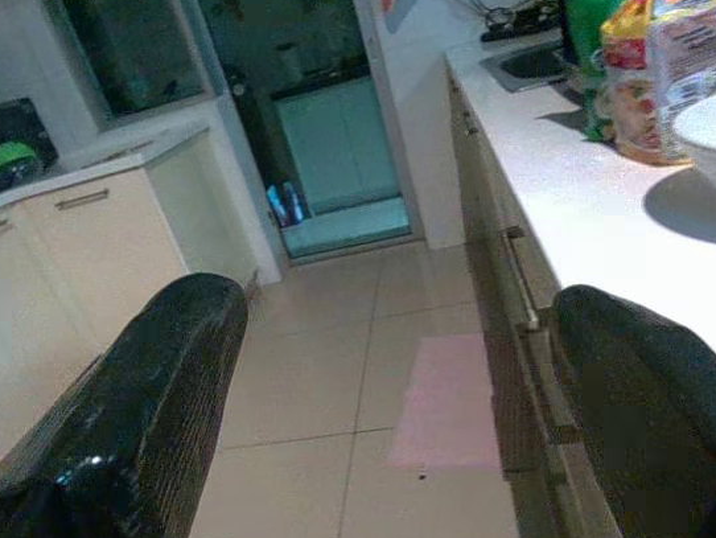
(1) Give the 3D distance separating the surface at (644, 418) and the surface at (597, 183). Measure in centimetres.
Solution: It comes to 40.5cm.
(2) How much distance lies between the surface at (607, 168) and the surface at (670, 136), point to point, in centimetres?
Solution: Approximately 5.6cm.
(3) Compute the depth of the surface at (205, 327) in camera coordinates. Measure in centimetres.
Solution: About 8.0cm.
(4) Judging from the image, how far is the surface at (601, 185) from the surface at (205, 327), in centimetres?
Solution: Roughly 42.0cm.
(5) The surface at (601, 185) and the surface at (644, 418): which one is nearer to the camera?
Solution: The surface at (644, 418) is the nearer one.
